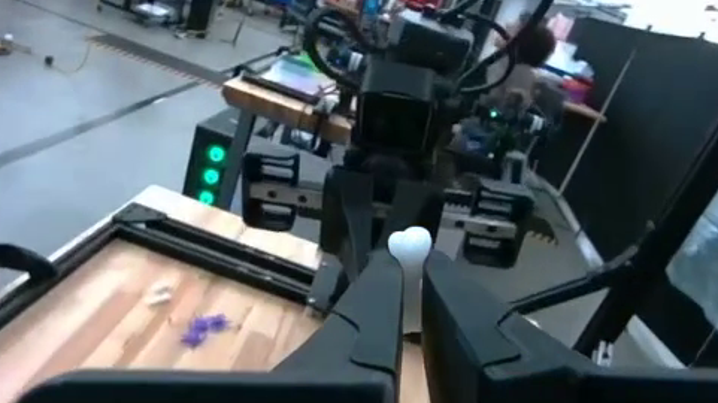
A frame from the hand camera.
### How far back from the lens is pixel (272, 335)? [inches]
25.8

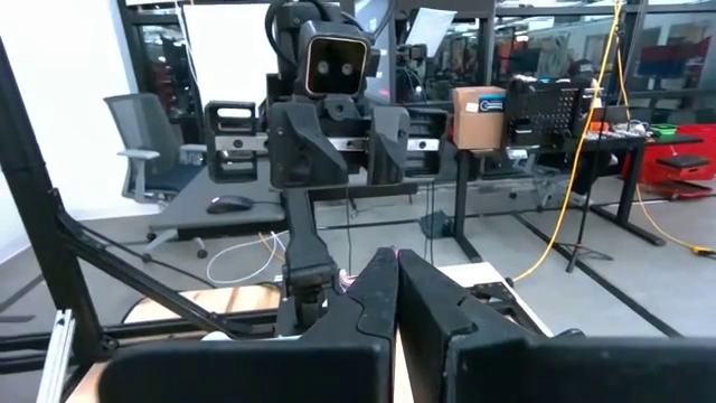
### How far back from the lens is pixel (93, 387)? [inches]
21.4

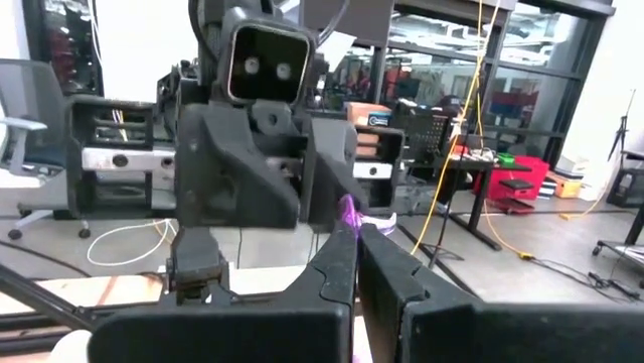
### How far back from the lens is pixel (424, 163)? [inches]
93.8

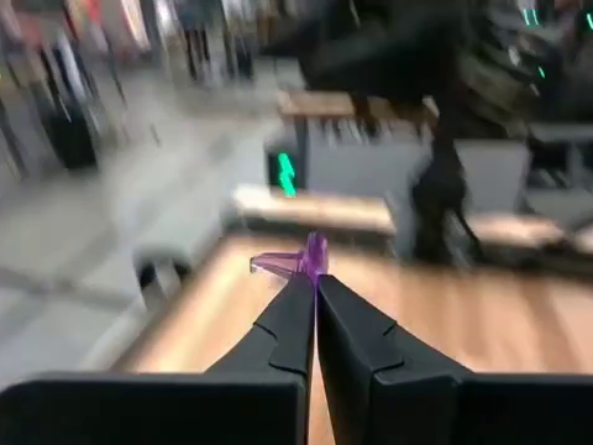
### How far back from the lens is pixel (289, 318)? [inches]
3.0

